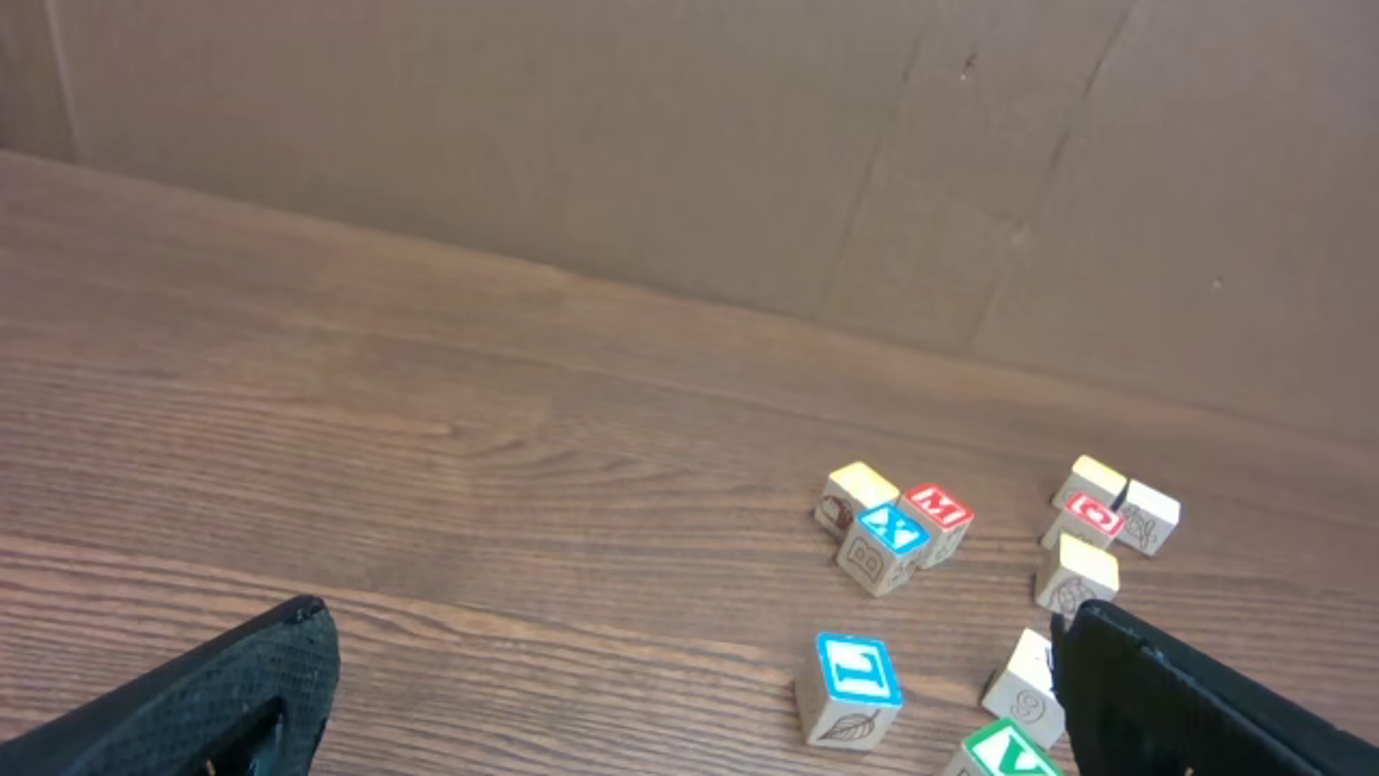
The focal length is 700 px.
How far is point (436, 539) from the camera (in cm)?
31.5
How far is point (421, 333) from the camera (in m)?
0.461
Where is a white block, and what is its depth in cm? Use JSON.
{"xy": [850, 699], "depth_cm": 25.7}
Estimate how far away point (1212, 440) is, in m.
0.616
